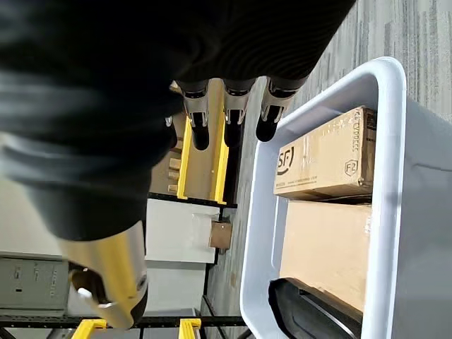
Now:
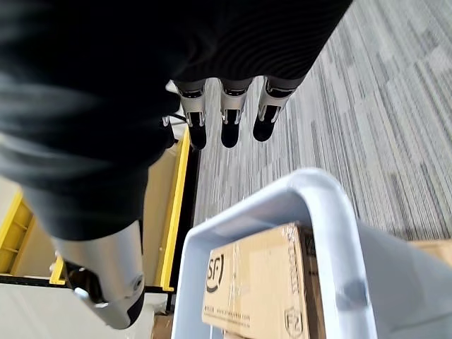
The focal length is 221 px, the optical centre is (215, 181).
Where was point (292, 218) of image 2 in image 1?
[359, 104]
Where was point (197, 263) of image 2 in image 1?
[267, 160]
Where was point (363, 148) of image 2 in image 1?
[437, 52]
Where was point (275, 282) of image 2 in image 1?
[340, 149]
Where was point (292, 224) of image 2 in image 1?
[359, 107]
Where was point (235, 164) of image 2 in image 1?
hidden
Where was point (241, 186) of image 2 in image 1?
[297, 106]
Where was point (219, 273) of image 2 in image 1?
[290, 159]
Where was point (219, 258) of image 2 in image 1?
[289, 150]
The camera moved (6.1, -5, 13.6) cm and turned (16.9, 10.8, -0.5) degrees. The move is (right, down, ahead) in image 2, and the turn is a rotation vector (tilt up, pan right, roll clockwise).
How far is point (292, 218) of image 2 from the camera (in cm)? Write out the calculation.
Same point in image 1: (359, 104)
Lens distortion: small
Corrected for the turn = (359, 104) rotated by (-16.9, -10.8, 0.5) degrees = (300, 177)
Disparity in y = 177 − 218 = -41 px
Pixels from centre = 177 − 181 = -4 px
Depth = (focal length × move down − pixels from centre × move ahead) ÷ disparity = (221 × (-5) − (-4) × 13.6) ÷ (-41) = (-1105 − (-54.4)) ÷ (-41) = -1050.6 ÷ (-41) = 25.6 cm
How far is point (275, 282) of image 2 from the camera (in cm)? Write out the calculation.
Same point in image 1: (340, 149)
Lens distortion: small
Corrected for the turn = (340, 149) rotated by (-16.9, -10.8, 0.5) degrees = (290, 216)
Disparity in y = 216 − 282 = -66 px
Pixels from centre = 216 − 181 = 35 px
Depth = (focal length × move down − pixels from centre × move ahead) ÷ disparity = (221 × (-5) − 35 × 13.6) ÷ (-66) = (-1105 − 476) ÷ (-66) = -1581 ÷ (-66) = 24.0 cm
